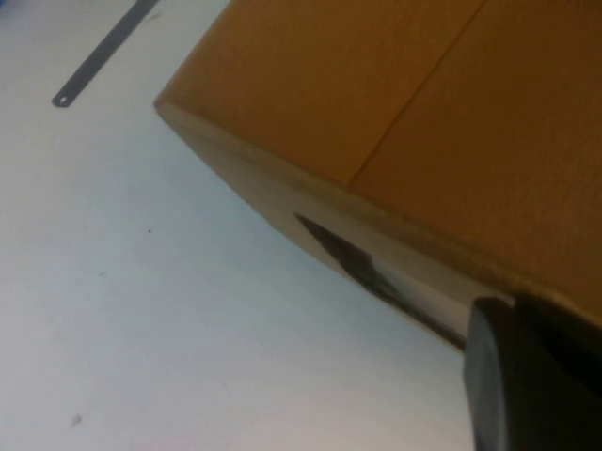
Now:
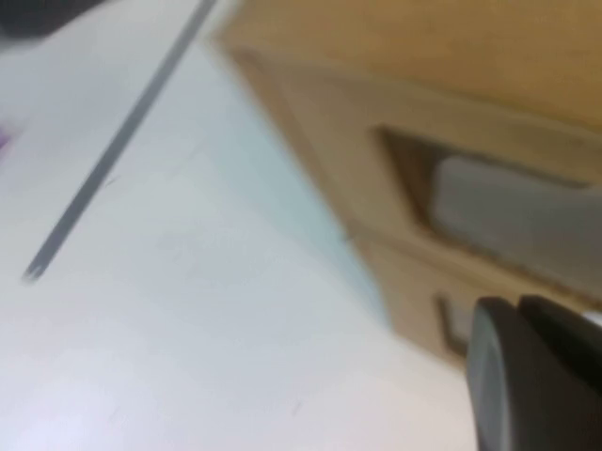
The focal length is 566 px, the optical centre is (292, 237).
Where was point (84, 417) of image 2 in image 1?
[113, 235]
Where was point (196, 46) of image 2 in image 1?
out of view
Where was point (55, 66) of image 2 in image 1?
out of view
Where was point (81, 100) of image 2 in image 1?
out of view
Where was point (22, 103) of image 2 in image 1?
out of view
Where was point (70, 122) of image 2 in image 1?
out of view
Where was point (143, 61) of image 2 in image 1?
out of view
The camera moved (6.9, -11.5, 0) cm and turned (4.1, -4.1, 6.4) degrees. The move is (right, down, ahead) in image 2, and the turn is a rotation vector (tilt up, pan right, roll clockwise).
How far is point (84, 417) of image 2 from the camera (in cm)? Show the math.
Same point in image 1: (113, 235)
Lens distortion: small
Without the rotation = (113, 235) rotated by (-4.1, 4.1, -6.4) degrees = (159, 293)
Parallax in y = 293 − 417 = -124 px
Pixels from centre = 293 − 237 = 56 px
Depth = (focal length × move down − pixels from centre × move ahead) / parallax = (566 × (-11.5) − 56 × 0) / (-124) = (-6509 − 0) / (-124) = -6509 / (-124) = 52.5 cm
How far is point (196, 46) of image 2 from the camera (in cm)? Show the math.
Same point in image 1: out of view, so can't triangulate
Depth by eye ≈ 78.5 cm
